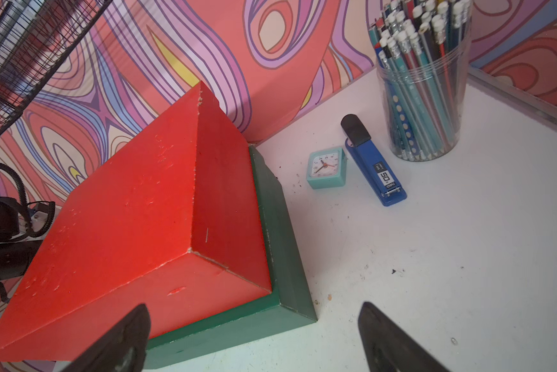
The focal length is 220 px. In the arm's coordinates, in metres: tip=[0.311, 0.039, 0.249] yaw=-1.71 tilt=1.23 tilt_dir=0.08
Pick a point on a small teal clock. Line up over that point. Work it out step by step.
Small teal clock: at (326, 167)
Where the gripper would land: (364, 363)
Error right in the image ≈ 0.020 m, after correcting for the viewing angle (in raw pixels, the point is left of the landing spot)
Error up in the image ≈ 0.260 m
Image right, in the arm's axes = (cos(yaw), sin(yaw)) = (cos(-1.71), sin(-1.71)) = (-0.139, -0.990)
Image up, in the arm's axes = (-sin(yaw), cos(yaw)) = (0.990, -0.139)
Move = error right × image right + error up × image up = 0.020 × (-0.139, -0.990) + 0.260 × (0.990, -0.139) = (0.255, -0.056) m
New position = tip + move = (0.311, 0.039) + (0.255, -0.056) = (0.566, -0.017) m
Length of the move = √(0.255² + (-0.056)²) = 0.261 m
Lined up already (within 0.02 m)? 0.261 ≥ 0.02, so no
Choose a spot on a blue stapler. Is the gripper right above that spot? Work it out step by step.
Blue stapler: at (372, 165)
Where the gripper would land: (364, 363)
Error right in the image ≈ 0.085 m
Error up in the image ≈ 0.214 m
Image right, in the arm's axes = (cos(yaw), sin(yaw)) = (cos(-1.71), sin(-1.71)) = (-0.139, -0.990)
Image up, in the arm's axes = (-sin(yaw), cos(yaw)) = (0.990, -0.139)
Move = error right × image right + error up × image up = 0.085 × (-0.139, -0.990) + 0.214 × (0.990, -0.139) = (0.200, -0.114) m
New position = tip + move = (0.311, 0.039) + (0.200, -0.114) = (0.511, -0.075) m
Length of the move = √(0.200² + (-0.114)²) = 0.230 m
Lined up (within 0.02 m)? 0.230 ≥ 0.02, so no
